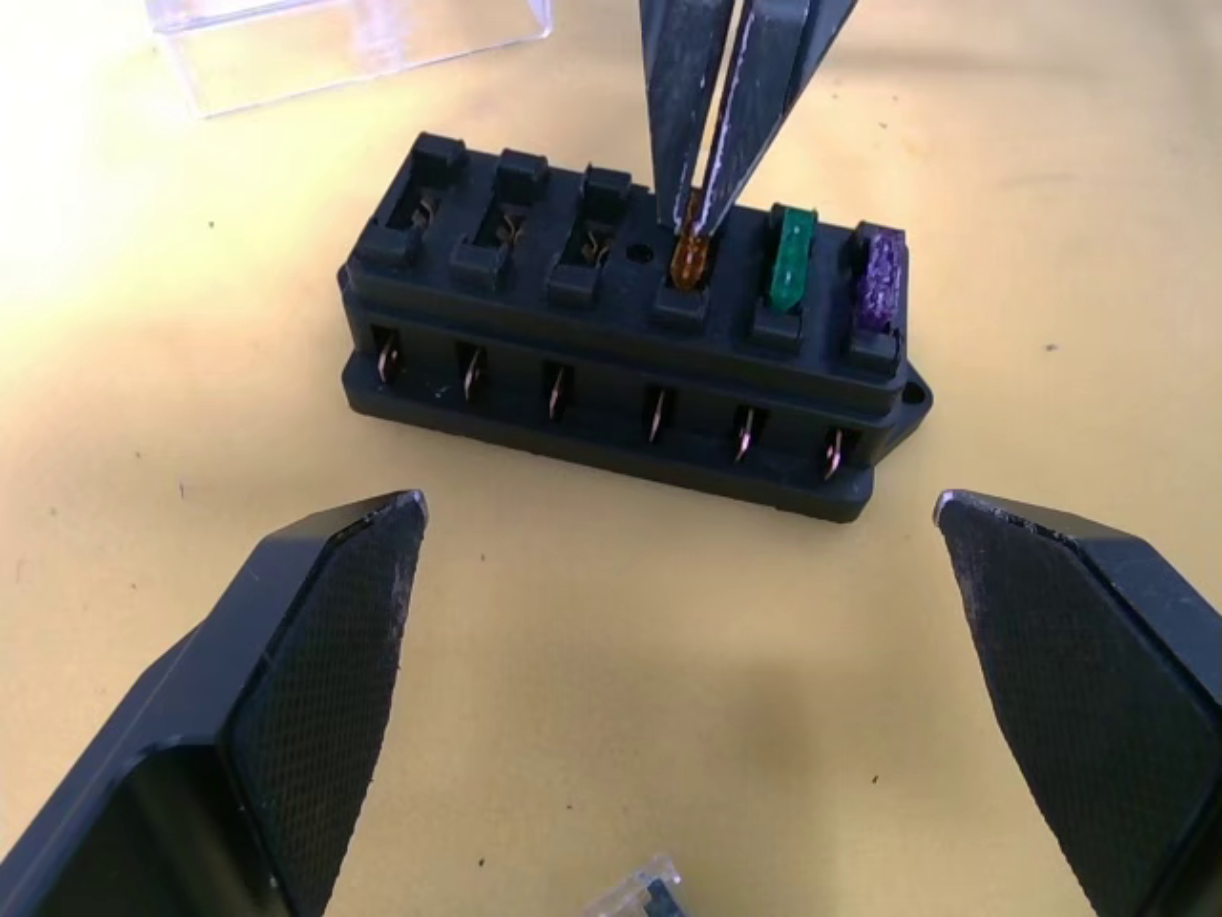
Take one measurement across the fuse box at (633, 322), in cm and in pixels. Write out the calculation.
True size: about 10.1 cm
Edges: (348, 258), (931, 390)
Size in the image = sqrt((931 - 348)^2 + (390 - 258)^2) = 598 px
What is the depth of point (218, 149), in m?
0.17
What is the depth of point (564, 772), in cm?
10.7
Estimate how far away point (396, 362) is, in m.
0.13
